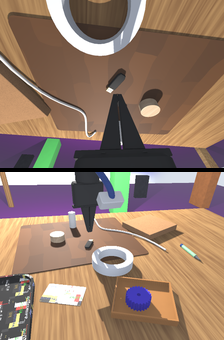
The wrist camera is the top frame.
Let me know the depth of the cylinder at x=149, y=108.
a) 101 mm
b) 219 mm
Answer:
b
Depth to the USB stick at x=116, y=82, please.
a) 191 mm
b) 388 mm
Answer:
a
Give me the depth of pixel x=82, y=129.
a) 539 mm
b) 311 mm
Answer:
b
Which is farther away in this picture, pixel x=13, y=27 or pixel x=51, y=152?
a) pixel x=13, y=27
b) pixel x=51, y=152
Answer:
b
I'm wondering how far the USB stick at x=116, y=82 is from the cylinder at x=149, y=108.
a) 141 mm
b) 70 mm
c) 100 mm
d) 50 mm
Answer:
c
Tell me how far into the scene pixel x=105, y=13 sits, measured from the camera.
a) 132 mm
b) 74 mm
c) 42 mm
Answer:
a
